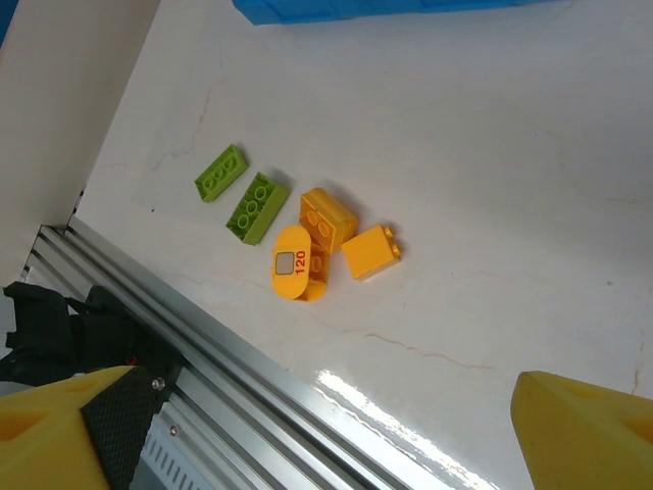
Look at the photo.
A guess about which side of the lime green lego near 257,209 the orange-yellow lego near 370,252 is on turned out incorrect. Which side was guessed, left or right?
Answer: left
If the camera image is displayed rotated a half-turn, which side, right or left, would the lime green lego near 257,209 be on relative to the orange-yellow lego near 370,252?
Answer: right
